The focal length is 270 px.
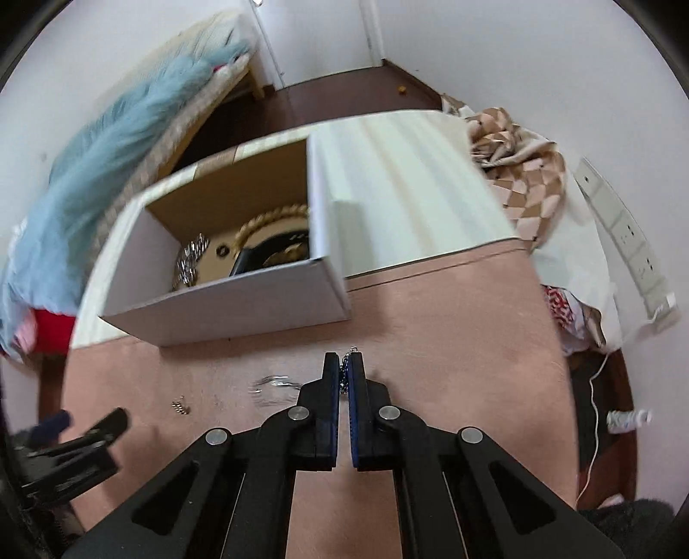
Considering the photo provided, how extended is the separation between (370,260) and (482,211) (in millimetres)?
107

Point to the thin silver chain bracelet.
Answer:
[275,384]

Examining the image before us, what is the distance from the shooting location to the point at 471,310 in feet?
0.524

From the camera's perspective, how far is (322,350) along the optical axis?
6.66 inches

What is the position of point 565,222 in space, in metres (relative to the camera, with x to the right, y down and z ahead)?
(0.540, -0.171, 0.454)

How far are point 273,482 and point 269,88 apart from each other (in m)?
2.528

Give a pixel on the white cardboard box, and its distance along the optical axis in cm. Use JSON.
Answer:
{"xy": [224, 305], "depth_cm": 13.9}

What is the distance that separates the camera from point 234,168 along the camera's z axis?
185mm

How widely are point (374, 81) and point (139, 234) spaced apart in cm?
195.6

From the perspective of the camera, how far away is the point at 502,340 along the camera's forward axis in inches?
5.73

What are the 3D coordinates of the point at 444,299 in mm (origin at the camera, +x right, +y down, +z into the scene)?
(68, 4, 168)

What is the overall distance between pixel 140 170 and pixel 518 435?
817 mm

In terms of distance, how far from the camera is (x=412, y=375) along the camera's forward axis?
150 mm

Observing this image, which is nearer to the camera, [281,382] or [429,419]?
[429,419]

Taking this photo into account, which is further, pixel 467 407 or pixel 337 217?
pixel 337 217

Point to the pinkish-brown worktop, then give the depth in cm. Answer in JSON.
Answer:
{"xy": [452, 335], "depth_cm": 15.5}

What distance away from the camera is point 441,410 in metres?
0.136

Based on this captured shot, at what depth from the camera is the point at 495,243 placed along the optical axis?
0.584ft

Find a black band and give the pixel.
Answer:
[267,253]

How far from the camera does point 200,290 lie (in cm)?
12.2
